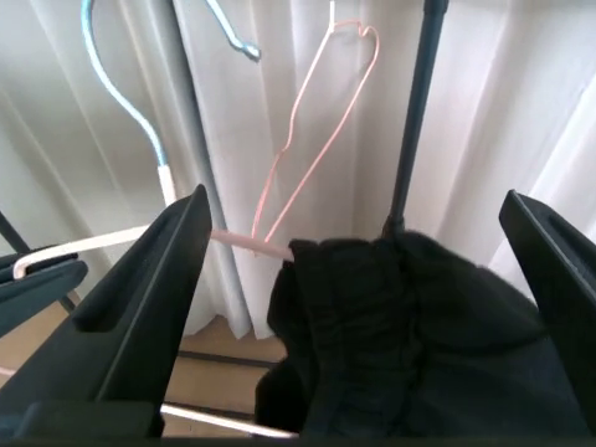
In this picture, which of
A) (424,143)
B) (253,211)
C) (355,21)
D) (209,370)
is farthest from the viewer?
(209,370)

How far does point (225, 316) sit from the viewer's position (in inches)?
49.28

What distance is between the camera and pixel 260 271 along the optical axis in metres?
1.10

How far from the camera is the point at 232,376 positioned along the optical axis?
1.24 meters

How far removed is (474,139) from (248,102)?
39.8 cm

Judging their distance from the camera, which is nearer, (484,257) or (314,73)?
(314,73)

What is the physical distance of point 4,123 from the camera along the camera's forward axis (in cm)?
77.5

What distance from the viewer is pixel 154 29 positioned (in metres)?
0.59

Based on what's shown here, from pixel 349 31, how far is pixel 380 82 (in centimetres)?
9.8

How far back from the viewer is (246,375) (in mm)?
1241

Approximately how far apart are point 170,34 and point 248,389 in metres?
0.99

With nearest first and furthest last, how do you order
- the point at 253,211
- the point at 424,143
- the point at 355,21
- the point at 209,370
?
the point at 355,21, the point at 424,143, the point at 253,211, the point at 209,370

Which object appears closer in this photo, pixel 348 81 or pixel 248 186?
pixel 348 81

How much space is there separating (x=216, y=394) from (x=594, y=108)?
1.16 metres

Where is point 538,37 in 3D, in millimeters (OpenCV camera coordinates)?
(340, -263, 540)

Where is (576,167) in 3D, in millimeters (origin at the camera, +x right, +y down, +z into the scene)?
(513, -104, 697)

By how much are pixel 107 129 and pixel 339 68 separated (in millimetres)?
447

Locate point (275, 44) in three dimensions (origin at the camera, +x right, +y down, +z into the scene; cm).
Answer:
(-3.3, -26.6, 60.0)

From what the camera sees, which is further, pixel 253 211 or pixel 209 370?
pixel 209 370

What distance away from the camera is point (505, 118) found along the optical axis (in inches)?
25.51

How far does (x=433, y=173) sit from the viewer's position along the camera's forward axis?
766 millimetres

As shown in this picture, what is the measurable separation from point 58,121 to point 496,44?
2.488 feet

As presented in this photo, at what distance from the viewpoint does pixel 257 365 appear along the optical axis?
4.133 feet
